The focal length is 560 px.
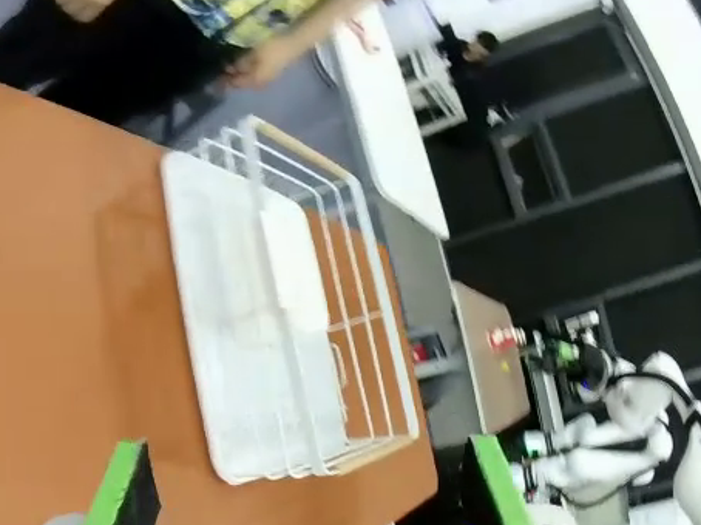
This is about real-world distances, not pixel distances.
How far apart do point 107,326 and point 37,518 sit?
0.207m

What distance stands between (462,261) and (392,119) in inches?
99.41

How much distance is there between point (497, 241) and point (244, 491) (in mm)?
3774

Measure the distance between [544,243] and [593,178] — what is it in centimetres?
62.0

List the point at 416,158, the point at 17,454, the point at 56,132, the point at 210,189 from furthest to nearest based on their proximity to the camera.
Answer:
the point at 416,158 → the point at 210,189 → the point at 56,132 → the point at 17,454

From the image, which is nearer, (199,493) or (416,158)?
(199,493)

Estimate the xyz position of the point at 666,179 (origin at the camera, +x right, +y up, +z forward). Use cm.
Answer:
(232.0, 62.8, 363.8)

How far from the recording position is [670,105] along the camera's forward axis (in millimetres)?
3540

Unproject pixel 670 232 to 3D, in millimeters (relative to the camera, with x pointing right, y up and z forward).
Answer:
(2330, 246, 3613)

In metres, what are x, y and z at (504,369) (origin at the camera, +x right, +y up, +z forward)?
(0.704, -0.478, 2.452)

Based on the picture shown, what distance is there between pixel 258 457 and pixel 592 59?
13.872 ft

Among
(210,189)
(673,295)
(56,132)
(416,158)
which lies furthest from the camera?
(673,295)

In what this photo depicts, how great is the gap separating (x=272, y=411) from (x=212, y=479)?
15.6 centimetres

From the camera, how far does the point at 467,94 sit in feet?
14.028

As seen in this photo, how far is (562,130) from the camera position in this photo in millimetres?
3987

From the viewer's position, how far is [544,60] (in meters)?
4.060

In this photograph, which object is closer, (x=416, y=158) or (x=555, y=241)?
(x=416, y=158)

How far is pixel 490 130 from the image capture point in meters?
4.218

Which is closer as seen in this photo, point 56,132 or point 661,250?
point 56,132

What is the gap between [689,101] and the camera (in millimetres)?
3397

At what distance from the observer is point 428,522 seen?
7.310 feet

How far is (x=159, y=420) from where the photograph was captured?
0.544m

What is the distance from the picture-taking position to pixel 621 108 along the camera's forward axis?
380.2cm
